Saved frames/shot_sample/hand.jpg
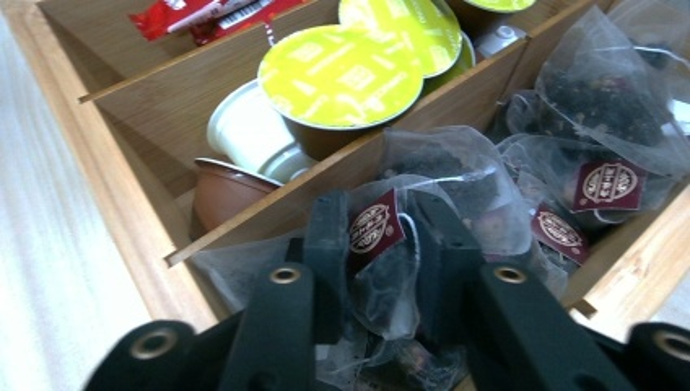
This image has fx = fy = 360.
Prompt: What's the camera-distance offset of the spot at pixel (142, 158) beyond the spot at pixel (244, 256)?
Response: about 43 mm

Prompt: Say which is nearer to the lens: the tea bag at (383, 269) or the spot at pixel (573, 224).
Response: the tea bag at (383, 269)

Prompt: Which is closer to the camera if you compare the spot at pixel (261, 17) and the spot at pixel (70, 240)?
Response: the spot at pixel (261, 17)

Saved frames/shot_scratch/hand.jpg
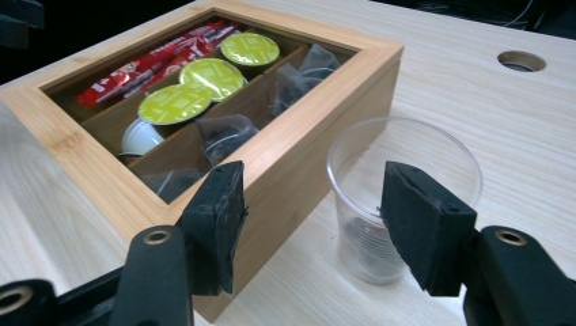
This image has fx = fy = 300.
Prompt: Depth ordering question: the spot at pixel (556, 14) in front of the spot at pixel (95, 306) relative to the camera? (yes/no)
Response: no

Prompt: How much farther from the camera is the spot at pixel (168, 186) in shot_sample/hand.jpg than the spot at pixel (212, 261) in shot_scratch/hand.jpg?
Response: 84 mm

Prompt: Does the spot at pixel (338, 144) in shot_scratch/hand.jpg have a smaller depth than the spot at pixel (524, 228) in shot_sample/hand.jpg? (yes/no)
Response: no

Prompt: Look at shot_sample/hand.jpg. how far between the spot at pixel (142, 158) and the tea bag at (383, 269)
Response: about 110 mm

